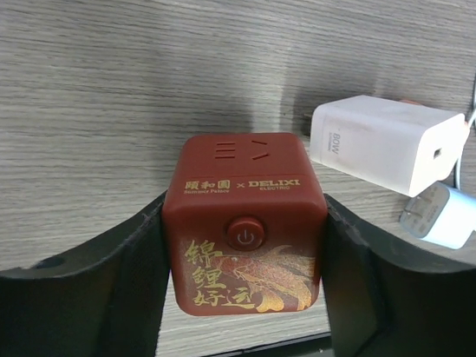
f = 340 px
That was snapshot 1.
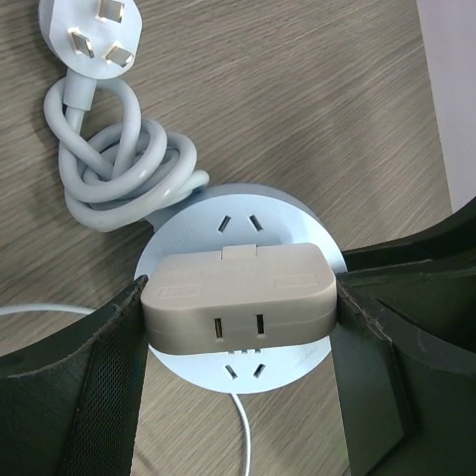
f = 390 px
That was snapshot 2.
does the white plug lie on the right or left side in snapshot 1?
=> right
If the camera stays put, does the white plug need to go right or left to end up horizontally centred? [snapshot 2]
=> right
